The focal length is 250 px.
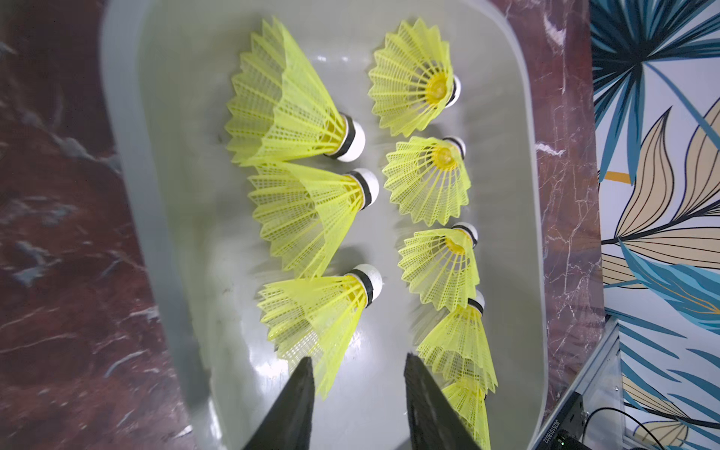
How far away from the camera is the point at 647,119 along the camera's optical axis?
0.422m

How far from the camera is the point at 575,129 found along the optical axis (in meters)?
0.395

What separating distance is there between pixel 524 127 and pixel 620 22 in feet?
1.430

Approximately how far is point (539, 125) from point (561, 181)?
0.321ft

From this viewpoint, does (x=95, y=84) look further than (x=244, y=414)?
No

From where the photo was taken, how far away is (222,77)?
0.447ft

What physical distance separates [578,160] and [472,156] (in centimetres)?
29.4

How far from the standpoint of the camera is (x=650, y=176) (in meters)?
0.438

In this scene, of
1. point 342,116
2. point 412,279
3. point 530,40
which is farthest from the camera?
point 530,40

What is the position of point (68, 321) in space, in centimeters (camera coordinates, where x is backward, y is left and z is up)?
(-11.8, 13.7, -4.3)

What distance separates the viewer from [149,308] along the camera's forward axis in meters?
0.134

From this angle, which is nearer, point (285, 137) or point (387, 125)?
point (285, 137)

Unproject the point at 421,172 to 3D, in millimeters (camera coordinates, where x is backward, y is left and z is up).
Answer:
(-218, -54, 42)

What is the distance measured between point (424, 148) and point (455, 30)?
78mm

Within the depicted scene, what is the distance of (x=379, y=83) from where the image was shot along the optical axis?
192mm

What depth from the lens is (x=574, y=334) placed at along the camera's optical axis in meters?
0.427

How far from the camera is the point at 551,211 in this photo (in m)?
0.365
